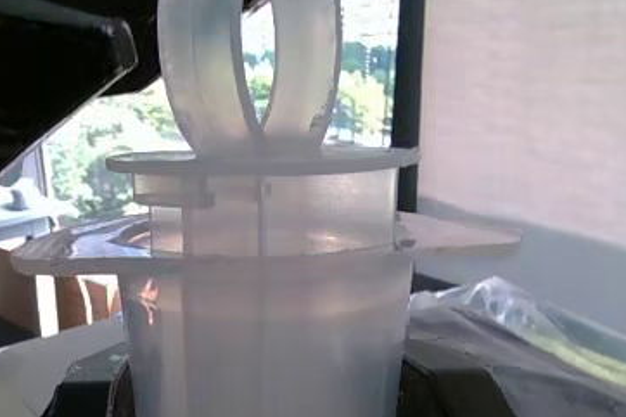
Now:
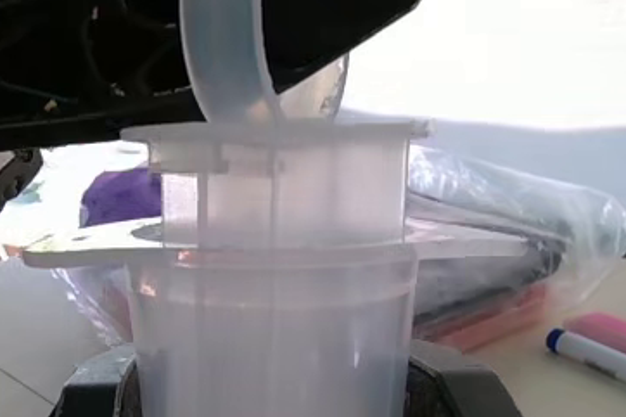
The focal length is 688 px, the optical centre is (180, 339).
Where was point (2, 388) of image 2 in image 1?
out of view
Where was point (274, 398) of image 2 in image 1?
moved
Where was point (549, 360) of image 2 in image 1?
out of view
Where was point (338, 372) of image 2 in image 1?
moved
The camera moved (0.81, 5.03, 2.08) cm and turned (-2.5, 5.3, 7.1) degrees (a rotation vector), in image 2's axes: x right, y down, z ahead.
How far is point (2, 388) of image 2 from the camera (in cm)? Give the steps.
In image 1: out of view, so can't triangulate
Estimated depth ≈ 46.5 cm
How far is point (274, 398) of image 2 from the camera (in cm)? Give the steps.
In image 1: it moved, so can't triangulate
Estimated depth ≈ 7.7 cm
